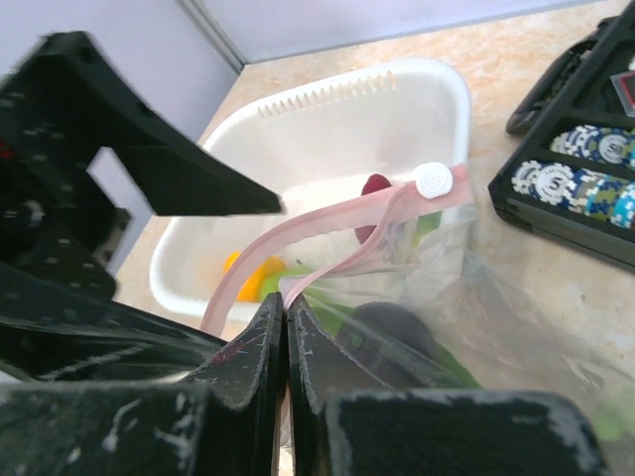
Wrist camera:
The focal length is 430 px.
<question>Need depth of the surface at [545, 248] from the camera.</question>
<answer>42.6 centimeters.</answer>
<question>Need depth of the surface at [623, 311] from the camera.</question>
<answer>36.7 centimeters.</answer>
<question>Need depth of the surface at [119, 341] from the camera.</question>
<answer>15.6 centimeters.</answer>
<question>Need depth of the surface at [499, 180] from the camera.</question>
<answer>43.0 centimeters.</answer>
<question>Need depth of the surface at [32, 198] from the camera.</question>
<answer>17.7 centimeters.</answer>
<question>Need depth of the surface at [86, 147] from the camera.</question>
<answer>19.4 centimeters.</answer>
